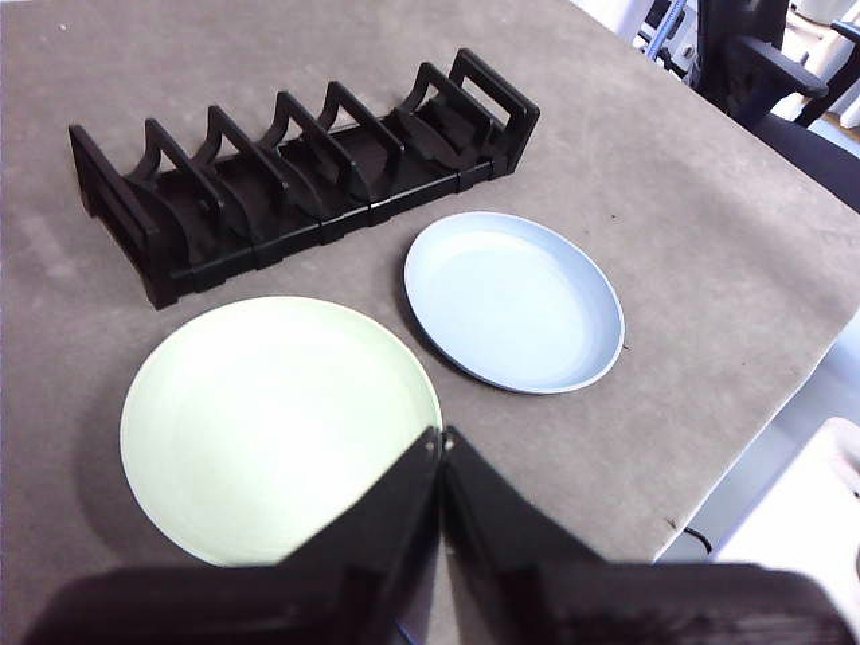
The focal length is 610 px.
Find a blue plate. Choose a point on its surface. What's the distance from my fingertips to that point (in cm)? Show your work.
Where the fingertips would meet: pixel (439, 446), depth: about 13.3 cm
Blue plate: pixel (508, 298), depth: about 54.8 cm
Forward = object depth - fingertip depth = 54.8 - 13.3 = 41.5 cm
Right of the fingertips: about 6.2 cm
Down from the fingertips: about -4.9 cm
Total distance = sqrt(forward^2 + right^2 + down^2) = sqrt(41.5^2 + 6.2^2 + (-4.9)^2) = 42.2 cm
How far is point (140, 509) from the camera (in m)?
0.37
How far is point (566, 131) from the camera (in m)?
0.75
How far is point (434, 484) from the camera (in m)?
0.11
